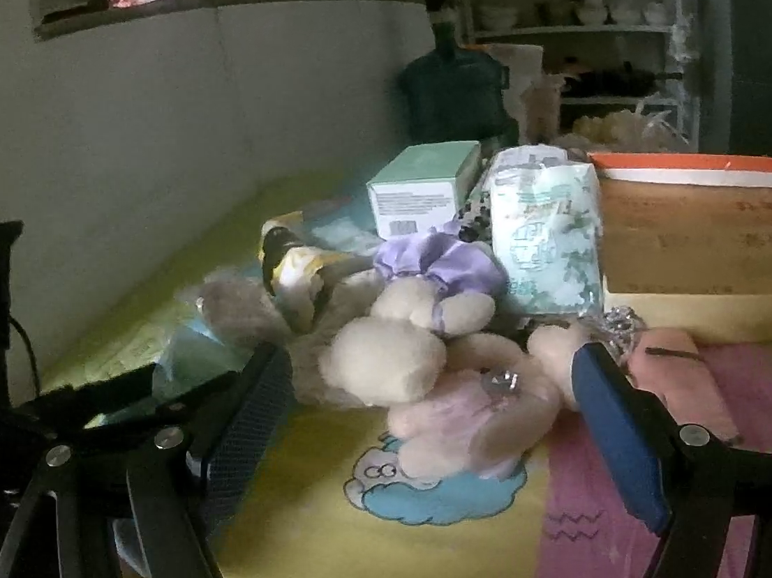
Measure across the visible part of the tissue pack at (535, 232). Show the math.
Actual span ≈ 5.4 cm
Edges: (491, 236), (601, 227)
Span in the image = √((601 - 491)² + (236 - 227)²) = 110 px
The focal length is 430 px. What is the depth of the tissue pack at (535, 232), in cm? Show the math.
Distance from the camera = focal length · actual span / span in the image = 430 · 5.4 / 110 = 21.1 cm
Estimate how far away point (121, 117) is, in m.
0.309
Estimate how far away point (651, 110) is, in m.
1.854
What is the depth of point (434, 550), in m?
0.125
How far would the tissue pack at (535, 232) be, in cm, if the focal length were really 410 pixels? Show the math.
Distance from the camera = focal length · actual span / span in the image = 410 · 5.4 / 110 = 20.1 cm
